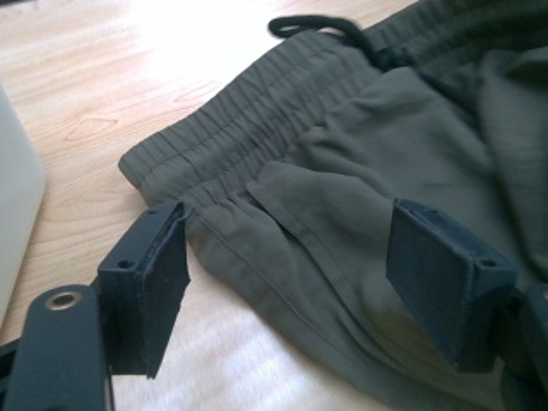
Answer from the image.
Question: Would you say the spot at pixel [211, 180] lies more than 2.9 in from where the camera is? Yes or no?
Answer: yes

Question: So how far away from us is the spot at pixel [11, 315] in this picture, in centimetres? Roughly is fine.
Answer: It's about 15 cm away.

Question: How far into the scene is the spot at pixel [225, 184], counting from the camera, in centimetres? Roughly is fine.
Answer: 18 cm.

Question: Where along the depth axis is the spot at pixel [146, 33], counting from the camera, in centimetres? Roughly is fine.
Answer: It's about 28 cm away.

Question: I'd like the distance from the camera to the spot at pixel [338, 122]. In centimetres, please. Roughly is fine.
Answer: It's roughly 18 cm from the lens.

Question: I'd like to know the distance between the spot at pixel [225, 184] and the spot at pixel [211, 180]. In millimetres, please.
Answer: It's about 7 mm.

